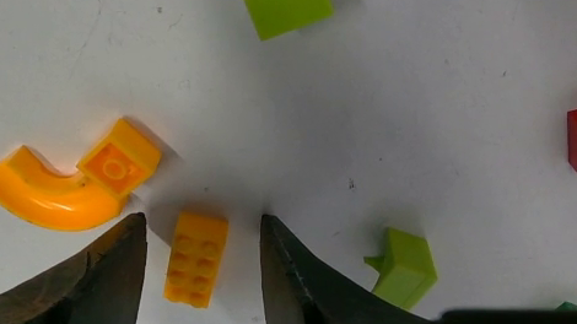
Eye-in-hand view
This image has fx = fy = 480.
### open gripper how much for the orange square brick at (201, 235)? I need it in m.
0.015 m

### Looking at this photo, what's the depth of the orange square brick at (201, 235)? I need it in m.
0.148 m

